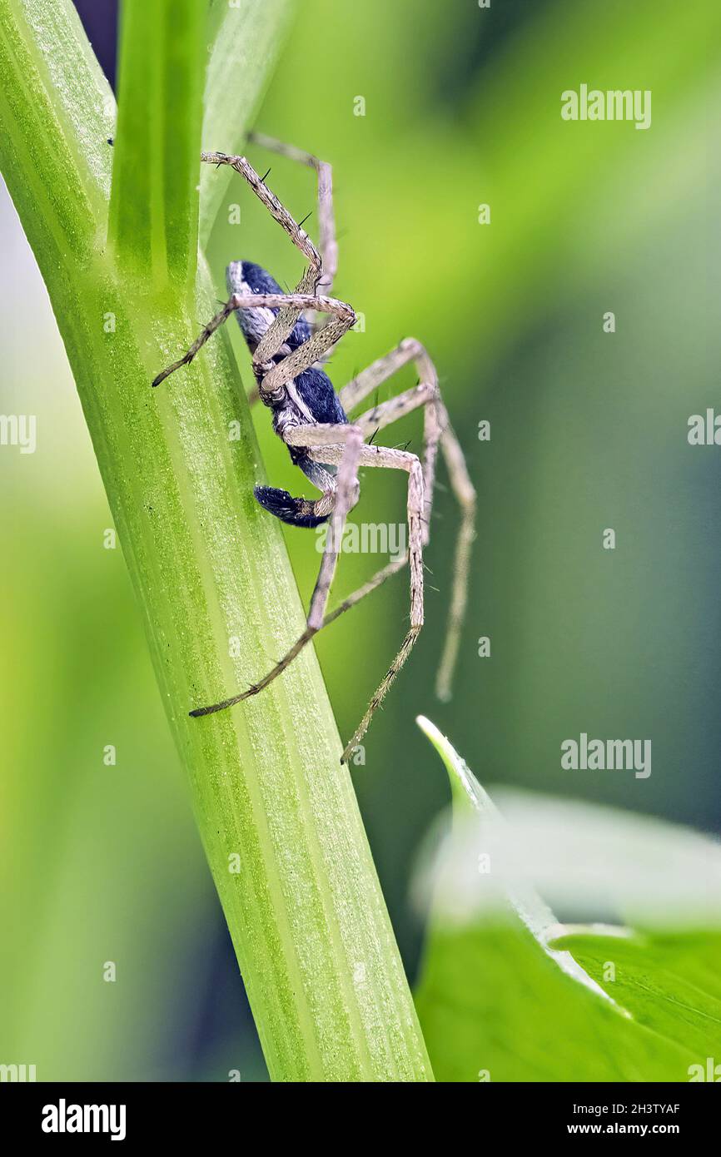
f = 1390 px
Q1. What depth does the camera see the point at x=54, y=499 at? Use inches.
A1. 1.2

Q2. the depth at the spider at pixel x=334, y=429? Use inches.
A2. 1.1

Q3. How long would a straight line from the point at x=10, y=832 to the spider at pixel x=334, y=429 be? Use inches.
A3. 0.4

